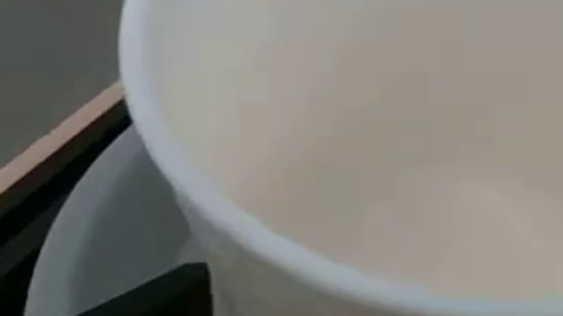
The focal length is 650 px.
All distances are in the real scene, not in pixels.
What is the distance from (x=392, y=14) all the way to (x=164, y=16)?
0.05 meters

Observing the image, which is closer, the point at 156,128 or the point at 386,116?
the point at 156,128

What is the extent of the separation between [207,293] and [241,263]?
0.04 meters

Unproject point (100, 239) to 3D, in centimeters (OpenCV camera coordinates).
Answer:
(-3.9, 1.8, 15.3)

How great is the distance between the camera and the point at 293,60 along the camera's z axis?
0.11 metres

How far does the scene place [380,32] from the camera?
112 mm

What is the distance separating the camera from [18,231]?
6.67 inches

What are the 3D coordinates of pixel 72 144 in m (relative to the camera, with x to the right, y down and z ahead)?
(-0.052, -0.003, 0.177)

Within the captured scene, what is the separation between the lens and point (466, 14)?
11.0 centimetres

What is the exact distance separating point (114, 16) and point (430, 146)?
145.5cm

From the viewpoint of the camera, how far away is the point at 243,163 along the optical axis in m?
0.11

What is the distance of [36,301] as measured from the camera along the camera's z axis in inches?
5.59

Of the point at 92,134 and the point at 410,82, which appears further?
the point at 92,134

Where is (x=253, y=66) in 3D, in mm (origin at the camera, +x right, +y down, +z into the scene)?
(-4, -14, 101)

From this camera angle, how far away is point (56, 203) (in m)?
0.17

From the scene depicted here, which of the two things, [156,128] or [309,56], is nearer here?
[156,128]

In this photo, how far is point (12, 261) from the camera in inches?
6.45

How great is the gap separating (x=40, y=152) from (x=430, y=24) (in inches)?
4.35

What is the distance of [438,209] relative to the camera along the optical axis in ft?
0.43

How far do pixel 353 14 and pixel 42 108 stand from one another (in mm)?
1327

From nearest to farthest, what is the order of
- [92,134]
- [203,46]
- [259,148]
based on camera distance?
[203,46] < [259,148] < [92,134]

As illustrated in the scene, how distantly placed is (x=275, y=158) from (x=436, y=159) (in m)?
0.04

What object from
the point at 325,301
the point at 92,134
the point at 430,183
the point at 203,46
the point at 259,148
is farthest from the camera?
the point at 92,134
